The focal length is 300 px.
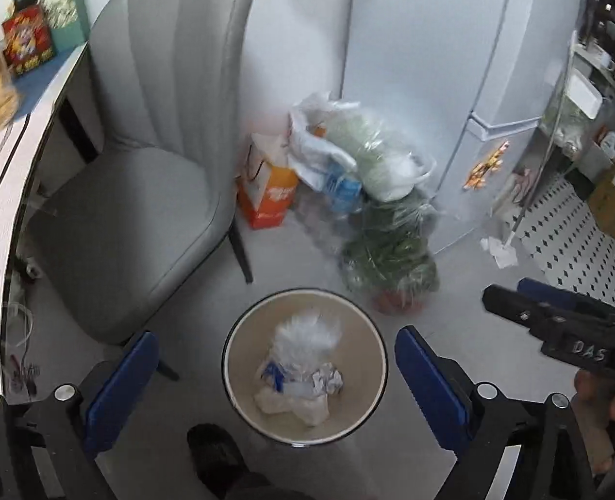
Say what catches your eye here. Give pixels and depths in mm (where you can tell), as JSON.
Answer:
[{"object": "crushed clear bottle", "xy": [306, 332]}, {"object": "round bin", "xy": [360, 349], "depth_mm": 491}, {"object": "grey chair", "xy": [159, 140], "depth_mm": 613}]

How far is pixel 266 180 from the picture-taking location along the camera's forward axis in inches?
34.83

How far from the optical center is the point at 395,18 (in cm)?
58.0

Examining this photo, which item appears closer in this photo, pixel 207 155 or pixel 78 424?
pixel 78 424

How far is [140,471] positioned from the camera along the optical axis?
0.560 m

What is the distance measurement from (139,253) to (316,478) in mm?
715

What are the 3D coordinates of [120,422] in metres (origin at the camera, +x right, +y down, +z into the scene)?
(-0.054, 0.053, 0.065)

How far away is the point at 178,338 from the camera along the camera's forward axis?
0.803 metres

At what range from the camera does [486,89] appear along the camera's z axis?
1.631ft

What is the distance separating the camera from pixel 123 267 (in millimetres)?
439

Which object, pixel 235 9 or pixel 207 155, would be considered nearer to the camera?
pixel 235 9

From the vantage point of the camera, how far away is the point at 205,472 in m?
0.535

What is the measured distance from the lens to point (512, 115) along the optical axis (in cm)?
56.3

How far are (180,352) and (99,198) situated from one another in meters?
0.496

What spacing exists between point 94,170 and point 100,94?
18.6 centimetres

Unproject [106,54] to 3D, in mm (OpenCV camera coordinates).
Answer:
(-426, -434, 437)

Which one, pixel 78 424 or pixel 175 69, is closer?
pixel 78 424

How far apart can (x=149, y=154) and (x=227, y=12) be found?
42.8 cm
